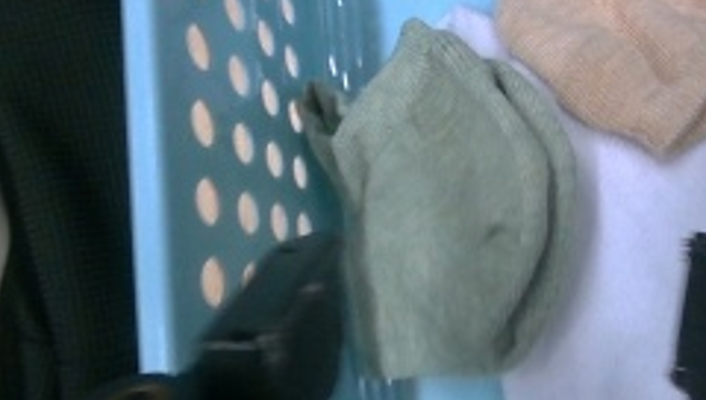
<question>is the green sock @ x=460, y=192 closer than 8 centimetres to the camera</question>
<answer>no</answer>
<question>is the white sock @ x=628, y=383 closer than 8 centimetres to the camera</question>
<answer>no</answer>
<question>is pixel x=663, y=216 closer than 30 centimetres to the camera</question>
<answer>yes</answer>
<question>is pixel x=201, y=389 closer than 5 centimetres to the camera</question>
<answer>no</answer>
<question>is pixel x=375, y=54 closer than 14 centimetres to the camera</question>
<answer>no</answer>
